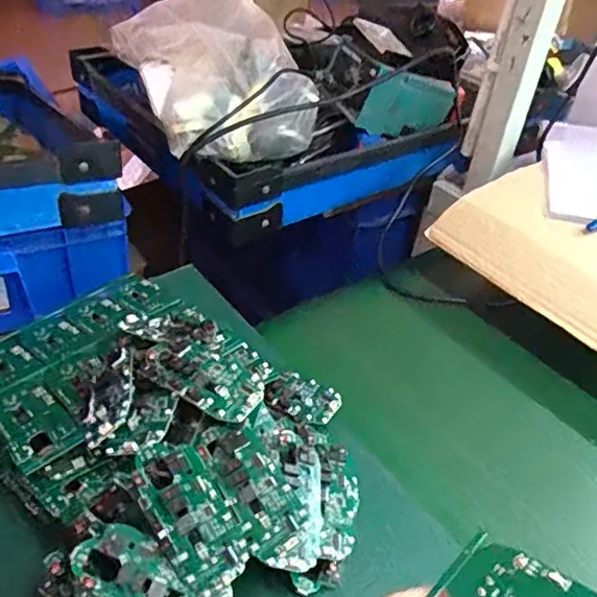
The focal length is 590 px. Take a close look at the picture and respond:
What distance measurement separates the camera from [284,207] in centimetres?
70.9

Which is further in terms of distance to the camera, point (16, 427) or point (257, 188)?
point (257, 188)

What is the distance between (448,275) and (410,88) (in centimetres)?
25.0

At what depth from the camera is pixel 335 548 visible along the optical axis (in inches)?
16.04

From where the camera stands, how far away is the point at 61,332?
565 millimetres

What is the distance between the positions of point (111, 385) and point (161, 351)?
4.5 cm

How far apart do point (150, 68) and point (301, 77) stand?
198 mm

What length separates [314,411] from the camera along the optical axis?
1.670 feet

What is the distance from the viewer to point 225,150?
0.694m

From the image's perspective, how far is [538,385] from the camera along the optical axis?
1.976 ft

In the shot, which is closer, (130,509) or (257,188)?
(130,509)

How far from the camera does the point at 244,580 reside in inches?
15.60

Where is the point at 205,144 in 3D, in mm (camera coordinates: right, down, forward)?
(-107, -177, 684)

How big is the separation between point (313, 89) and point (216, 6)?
0.212 meters

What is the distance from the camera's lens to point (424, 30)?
30.30 inches

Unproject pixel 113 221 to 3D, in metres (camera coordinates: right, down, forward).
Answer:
(-0.219, -0.091, 0.703)

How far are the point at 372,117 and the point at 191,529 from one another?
22.80 inches

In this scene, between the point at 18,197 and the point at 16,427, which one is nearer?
the point at 16,427

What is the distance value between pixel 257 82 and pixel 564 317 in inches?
17.06

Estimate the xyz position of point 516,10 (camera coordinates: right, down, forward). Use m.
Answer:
(0.255, -0.337, 0.700)

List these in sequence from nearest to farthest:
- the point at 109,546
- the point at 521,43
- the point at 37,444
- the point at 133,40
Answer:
the point at 109,546, the point at 37,444, the point at 521,43, the point at 133,40

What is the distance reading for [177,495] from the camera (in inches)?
14.88

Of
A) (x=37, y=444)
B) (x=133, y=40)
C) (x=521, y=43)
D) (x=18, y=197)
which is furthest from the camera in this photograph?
(x=133, y=40)
